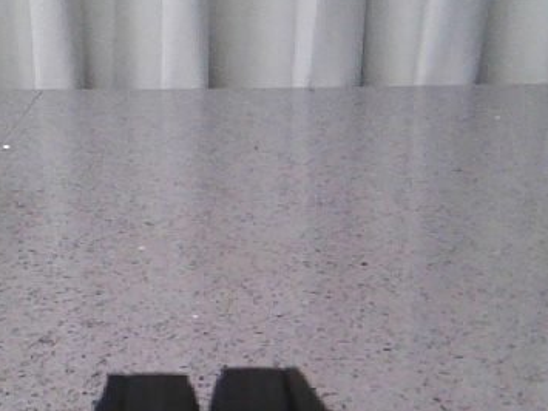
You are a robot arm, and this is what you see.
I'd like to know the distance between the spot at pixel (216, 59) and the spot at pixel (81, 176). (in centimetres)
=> Approximately 31.9 cm
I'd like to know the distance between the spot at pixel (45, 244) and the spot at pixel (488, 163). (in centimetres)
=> Approximately 33.1 cm
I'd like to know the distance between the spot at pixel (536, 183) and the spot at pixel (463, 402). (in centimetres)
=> Approximately 27.4 cm
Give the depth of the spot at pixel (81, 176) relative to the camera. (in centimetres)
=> Approximately 51.9 cm
